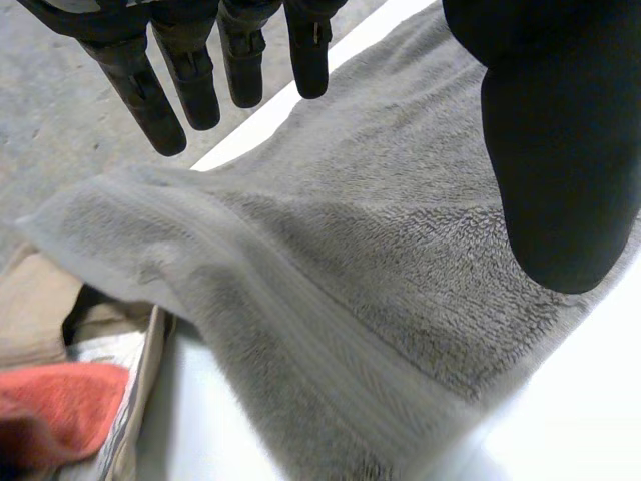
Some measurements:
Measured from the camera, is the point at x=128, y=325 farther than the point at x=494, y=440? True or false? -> true
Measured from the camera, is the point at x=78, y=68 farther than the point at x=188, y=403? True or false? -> true
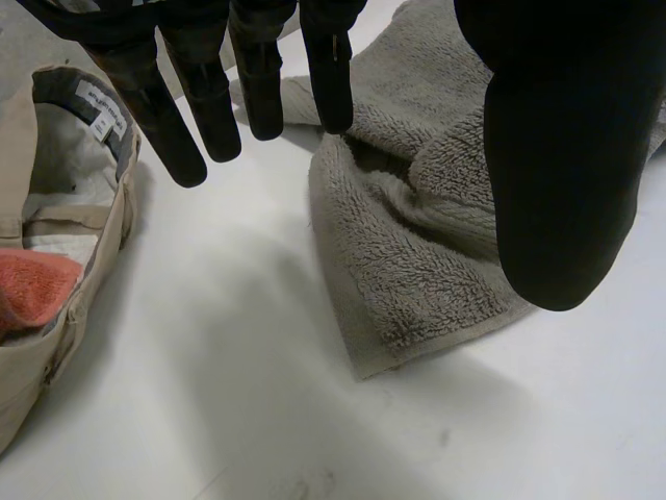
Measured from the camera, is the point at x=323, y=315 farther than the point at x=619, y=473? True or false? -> true
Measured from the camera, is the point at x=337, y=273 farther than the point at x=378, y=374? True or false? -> true
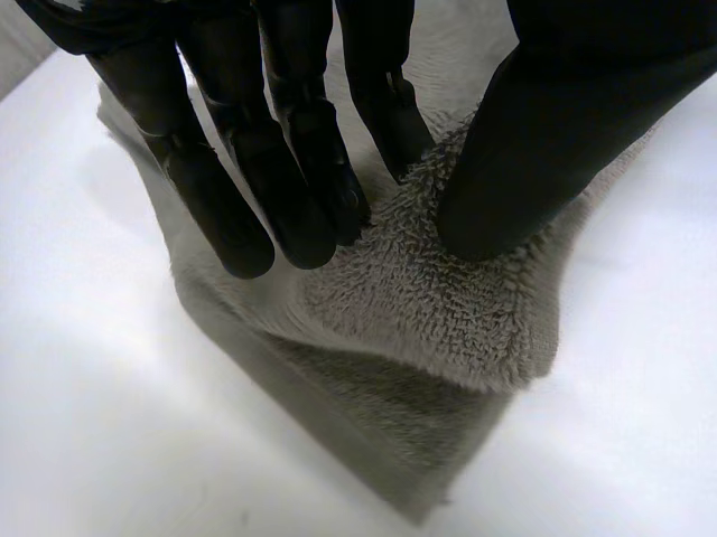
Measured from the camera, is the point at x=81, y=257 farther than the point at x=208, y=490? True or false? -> true
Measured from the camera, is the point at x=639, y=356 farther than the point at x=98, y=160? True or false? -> false
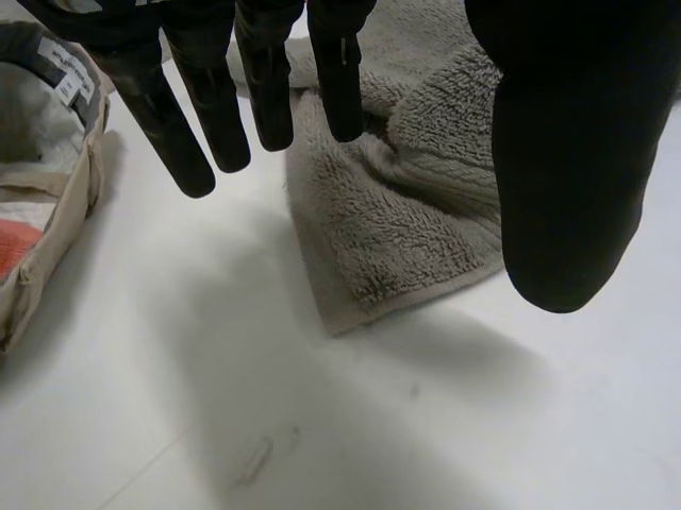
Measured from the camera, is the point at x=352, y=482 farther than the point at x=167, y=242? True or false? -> false
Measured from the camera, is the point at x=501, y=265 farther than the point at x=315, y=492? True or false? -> true
